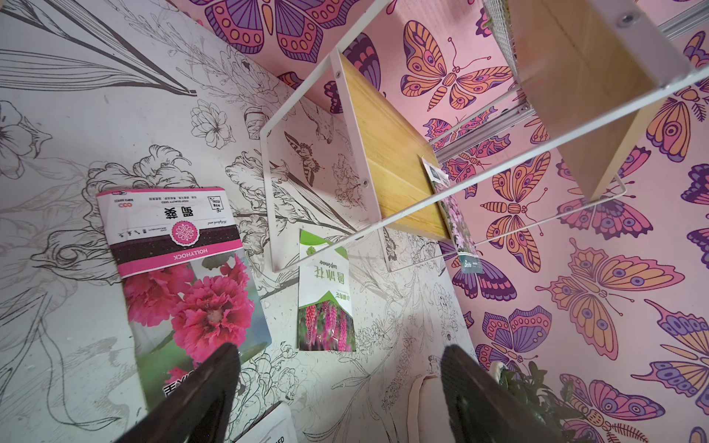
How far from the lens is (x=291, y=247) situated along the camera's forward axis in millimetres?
340

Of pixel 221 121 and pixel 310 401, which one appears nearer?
pixel 310 401

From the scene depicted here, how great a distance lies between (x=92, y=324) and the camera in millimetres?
175

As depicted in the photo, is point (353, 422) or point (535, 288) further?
point (535, 288)

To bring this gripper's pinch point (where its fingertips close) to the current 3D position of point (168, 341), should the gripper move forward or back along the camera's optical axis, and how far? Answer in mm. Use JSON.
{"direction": "forward", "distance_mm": 106}

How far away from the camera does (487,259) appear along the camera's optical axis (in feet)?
2.596

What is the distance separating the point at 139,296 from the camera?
0.645 feet

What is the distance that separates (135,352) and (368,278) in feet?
1.108

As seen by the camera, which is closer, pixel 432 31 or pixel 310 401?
pixel 310 401

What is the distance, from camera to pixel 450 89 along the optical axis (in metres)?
0.657

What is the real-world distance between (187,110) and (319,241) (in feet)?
0.756

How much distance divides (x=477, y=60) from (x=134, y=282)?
74.3 centimetres

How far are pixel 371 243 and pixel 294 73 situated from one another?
13.97 inches

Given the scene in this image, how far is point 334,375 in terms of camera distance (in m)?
0.318

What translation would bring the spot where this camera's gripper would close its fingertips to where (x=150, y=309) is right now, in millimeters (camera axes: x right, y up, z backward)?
(-154, -18, -104)

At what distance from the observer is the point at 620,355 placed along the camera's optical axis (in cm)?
58.6

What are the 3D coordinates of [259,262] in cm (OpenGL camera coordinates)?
(-9.9, -5.0, -29.5)

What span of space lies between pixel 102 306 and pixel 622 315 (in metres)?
0.953

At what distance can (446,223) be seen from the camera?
348 millimetres

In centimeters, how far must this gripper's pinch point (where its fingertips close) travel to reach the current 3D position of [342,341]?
26.8

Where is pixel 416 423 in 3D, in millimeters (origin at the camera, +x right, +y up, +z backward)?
(113, -296, -381)

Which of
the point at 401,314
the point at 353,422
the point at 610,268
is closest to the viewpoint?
the point at 353,422

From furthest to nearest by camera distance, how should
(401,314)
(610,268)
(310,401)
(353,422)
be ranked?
(610,268) → (401,314) → (353,422) → (310,401)

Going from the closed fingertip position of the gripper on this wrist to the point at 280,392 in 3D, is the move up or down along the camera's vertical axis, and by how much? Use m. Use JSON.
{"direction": "down", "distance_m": 0.120}

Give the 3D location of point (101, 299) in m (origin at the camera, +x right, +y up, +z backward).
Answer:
(-0.178, -0.057, -0.183)

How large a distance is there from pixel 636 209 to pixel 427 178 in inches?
24.63

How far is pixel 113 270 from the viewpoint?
0.638 ft
